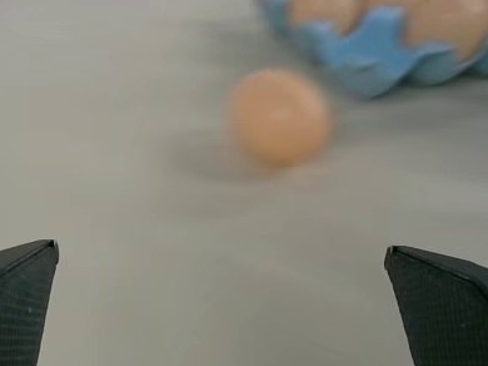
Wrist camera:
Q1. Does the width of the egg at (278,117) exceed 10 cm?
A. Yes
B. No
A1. B

